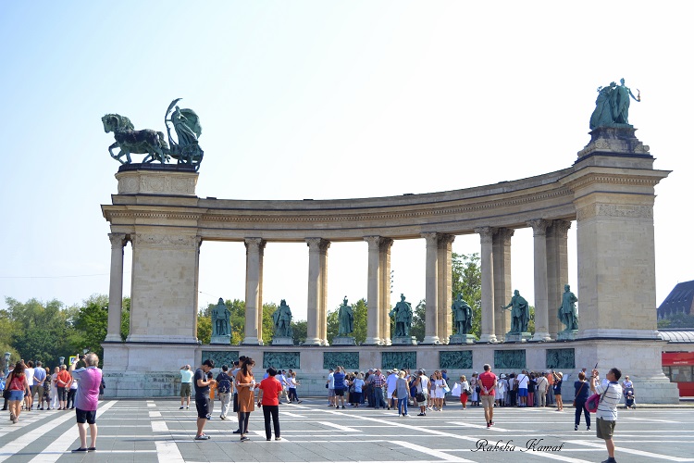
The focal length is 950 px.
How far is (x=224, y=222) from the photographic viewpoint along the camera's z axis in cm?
6575

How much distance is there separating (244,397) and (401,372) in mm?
14747

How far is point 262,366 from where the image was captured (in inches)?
2544

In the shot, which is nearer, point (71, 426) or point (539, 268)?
point (71, 426)

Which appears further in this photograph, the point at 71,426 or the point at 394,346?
the point at 394,346

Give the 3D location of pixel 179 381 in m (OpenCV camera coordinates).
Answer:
(-11.01, 9.80, 62.44)

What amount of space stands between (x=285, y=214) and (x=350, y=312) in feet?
27.6

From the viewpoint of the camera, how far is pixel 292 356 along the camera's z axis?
64.8m

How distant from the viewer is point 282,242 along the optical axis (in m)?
67.9

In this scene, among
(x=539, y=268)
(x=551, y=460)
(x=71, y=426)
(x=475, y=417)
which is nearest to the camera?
(x=551, y=460)

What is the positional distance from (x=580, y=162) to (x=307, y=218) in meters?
20.7

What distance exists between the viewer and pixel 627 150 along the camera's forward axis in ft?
175

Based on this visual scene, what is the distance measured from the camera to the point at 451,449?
25.3 metres

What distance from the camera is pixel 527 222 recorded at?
58594 mm

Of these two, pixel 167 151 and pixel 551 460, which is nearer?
pixel 551 460

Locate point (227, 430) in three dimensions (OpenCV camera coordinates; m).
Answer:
(-4.04, 6.70, 32.12)

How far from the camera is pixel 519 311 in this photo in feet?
192

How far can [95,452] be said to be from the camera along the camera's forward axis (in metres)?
23.8

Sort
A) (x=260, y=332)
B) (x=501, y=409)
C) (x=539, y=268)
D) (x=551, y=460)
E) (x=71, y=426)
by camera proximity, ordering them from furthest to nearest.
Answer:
(x=260, y=332)
(x=539, y=268)
(x=501, y=409)
(x=71, y=426)
(x=551, y=460)

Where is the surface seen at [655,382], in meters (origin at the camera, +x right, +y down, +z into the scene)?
(16.53, 8.10, 51.00)

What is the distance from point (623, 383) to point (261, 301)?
28.3 meters

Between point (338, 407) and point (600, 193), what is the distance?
1836 cm

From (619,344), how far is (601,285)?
10.9 feet
